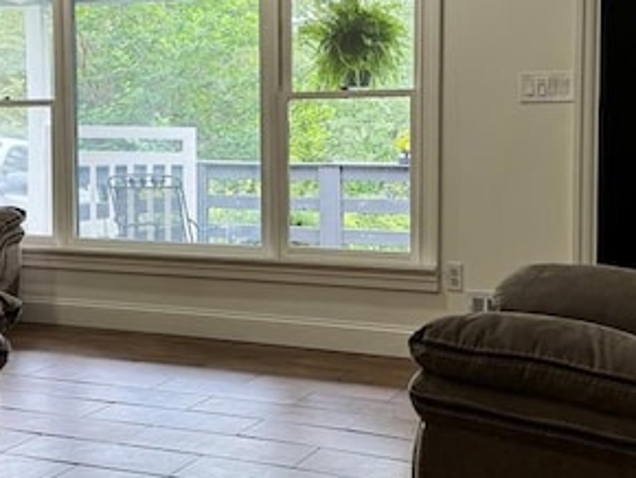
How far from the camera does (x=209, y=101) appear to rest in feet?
15.3

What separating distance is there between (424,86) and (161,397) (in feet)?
5.82

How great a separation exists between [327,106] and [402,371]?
1291 mm

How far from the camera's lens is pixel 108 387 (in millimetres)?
3714

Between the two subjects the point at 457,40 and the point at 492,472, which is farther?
the point at 457,40

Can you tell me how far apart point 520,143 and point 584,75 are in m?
0.38

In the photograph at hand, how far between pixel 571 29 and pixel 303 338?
1846mm

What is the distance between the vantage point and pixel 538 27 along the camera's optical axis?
3.92m

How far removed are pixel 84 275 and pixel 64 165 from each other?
0.61 meters

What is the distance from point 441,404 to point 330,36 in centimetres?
302

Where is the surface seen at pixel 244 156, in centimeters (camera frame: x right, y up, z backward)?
(-37, 41, -461)

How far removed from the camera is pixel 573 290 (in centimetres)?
237

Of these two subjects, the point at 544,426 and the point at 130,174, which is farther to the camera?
the point at 130,174

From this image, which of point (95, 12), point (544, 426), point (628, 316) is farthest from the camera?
point (95, 12)

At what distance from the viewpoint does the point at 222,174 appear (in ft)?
15.3

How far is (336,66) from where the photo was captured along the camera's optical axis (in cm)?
438

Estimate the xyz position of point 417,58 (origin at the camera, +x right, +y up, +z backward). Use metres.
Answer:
(0.45, 0.82, -4.18)

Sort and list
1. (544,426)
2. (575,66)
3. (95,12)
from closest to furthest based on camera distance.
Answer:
(544,426)
(575,66)
(95,12)

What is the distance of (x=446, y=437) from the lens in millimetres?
1646

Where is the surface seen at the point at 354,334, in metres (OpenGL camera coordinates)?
(0.16, -0.44, -4.36)

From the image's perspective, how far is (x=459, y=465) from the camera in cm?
164

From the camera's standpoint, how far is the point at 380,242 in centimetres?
435

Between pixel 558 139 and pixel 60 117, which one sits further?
pixel 60 117
